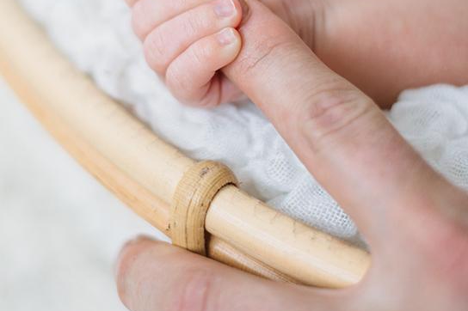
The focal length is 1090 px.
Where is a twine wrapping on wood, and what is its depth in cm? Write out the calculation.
Pixel: (196, 204)
Edges: (181, 246), (212, 161)
Size in pixels = sqrt((212 - 181)**2 + (246 - 161)**2) = 90 px
Physical size ~ 2.6 cm
Distance = focal length * physical size / size in pixels = 1090 * 2.6 / 90 = 31.5 cm
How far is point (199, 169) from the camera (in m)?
0.313
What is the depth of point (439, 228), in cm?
26.4
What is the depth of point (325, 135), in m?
0.284
